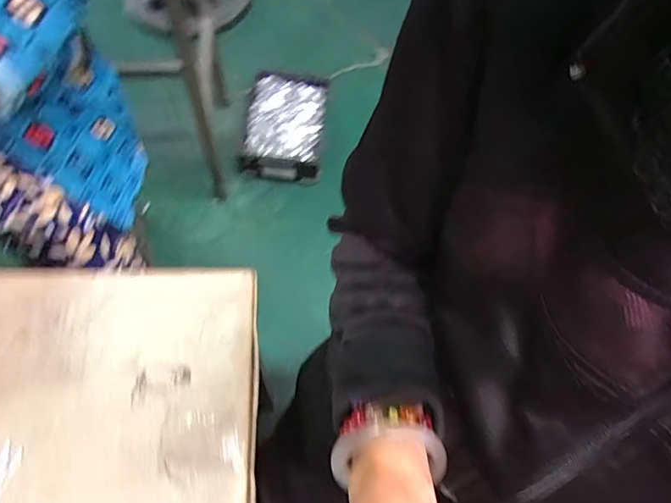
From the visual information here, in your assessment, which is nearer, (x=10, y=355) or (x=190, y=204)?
(x=10, y=355)

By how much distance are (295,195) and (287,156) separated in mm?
115

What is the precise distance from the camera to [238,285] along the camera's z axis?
46.9cm

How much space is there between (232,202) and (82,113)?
2.524ft

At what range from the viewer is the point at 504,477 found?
271 mm

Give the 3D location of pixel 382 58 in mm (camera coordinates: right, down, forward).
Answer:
(168, -693, 1712)

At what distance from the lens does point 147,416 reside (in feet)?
1.33

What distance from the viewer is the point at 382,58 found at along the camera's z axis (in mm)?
1711

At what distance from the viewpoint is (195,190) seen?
1.44 meters

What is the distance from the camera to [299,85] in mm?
1503

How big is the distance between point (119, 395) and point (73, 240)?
32.1cm

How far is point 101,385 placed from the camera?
0.42m

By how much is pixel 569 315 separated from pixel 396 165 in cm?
12.0

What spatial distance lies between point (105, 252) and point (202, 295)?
0.979 feet

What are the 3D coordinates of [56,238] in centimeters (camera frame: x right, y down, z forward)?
(-38.0, -1.8, 63.6)

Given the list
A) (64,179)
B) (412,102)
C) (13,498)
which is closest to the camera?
(412,102)

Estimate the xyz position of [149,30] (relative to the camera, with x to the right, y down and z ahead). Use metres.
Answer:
(-0.660, -0.783, 1.673)

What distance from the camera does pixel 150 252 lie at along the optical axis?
1.24 meters

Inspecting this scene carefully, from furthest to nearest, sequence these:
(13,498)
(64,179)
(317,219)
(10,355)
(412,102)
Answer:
1. (317,219)
2. (64,179)
3. (10,355)
4. (13,498)
5. (412,102)

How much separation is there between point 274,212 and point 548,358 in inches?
47.07

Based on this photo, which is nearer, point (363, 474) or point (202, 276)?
point (363, 474)

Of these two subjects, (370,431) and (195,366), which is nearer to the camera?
(370,431)

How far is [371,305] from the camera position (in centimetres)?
31.4
